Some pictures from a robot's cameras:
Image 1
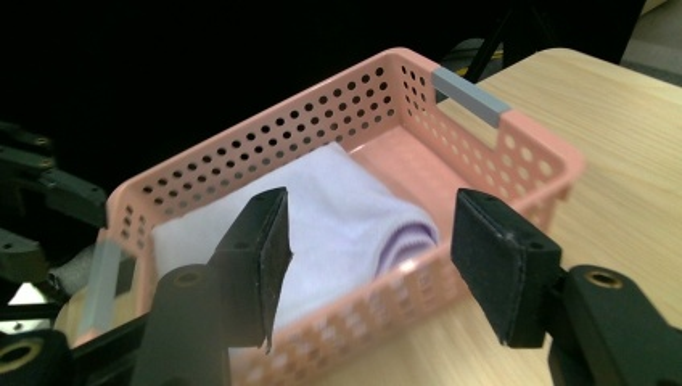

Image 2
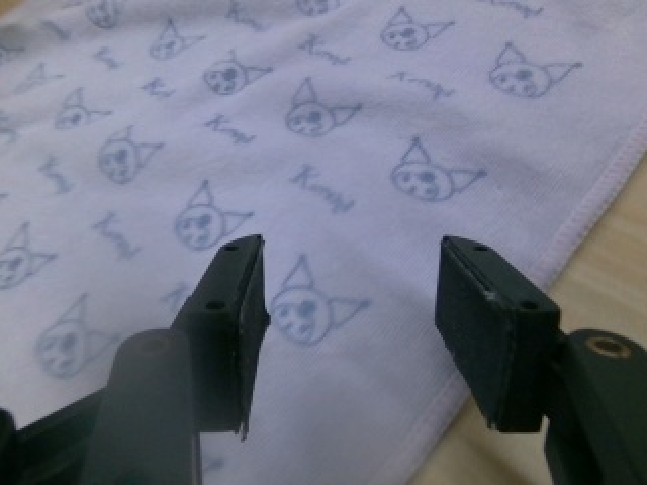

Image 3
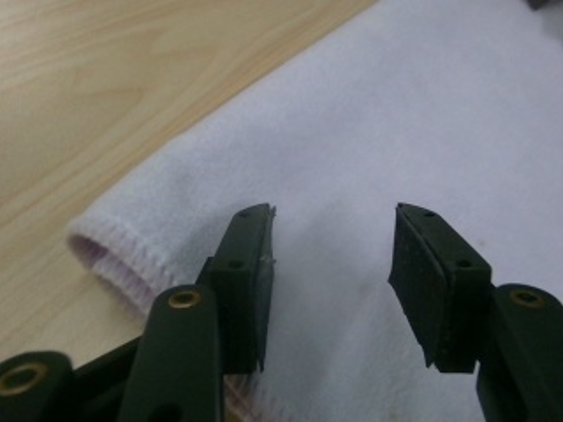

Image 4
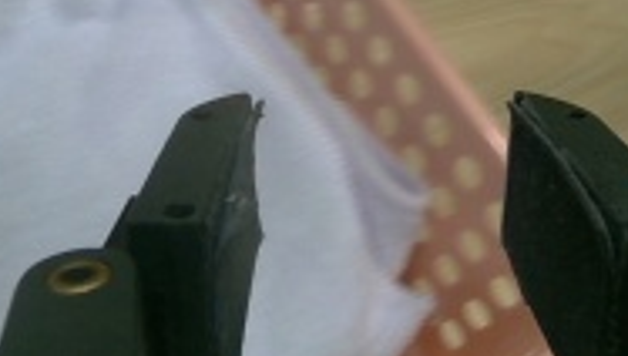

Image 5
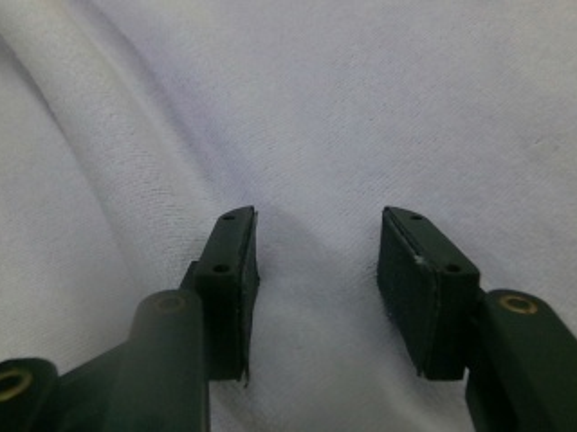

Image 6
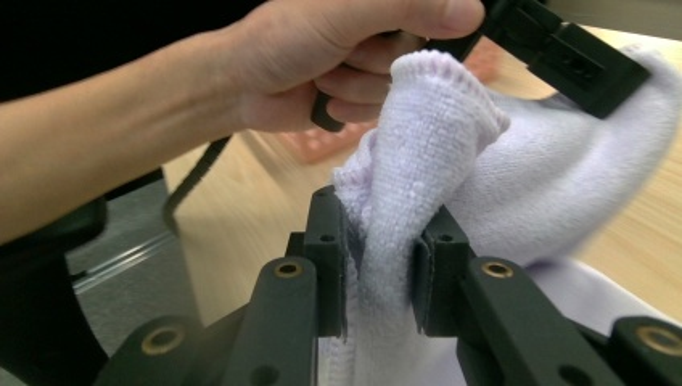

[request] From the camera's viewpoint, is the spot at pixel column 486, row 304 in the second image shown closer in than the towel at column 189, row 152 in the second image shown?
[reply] yep
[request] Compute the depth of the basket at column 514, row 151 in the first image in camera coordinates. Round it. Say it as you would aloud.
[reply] nine inches
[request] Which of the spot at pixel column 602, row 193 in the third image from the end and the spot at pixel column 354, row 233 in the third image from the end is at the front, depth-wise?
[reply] the spot at pixel column 602, row 193 in the third image from the end
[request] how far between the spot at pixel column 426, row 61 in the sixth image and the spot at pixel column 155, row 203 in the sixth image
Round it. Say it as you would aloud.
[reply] sixty-seven inches
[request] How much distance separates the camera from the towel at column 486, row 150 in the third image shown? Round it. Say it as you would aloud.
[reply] seven inches
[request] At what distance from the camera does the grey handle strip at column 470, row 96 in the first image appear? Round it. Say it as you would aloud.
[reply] ten inches
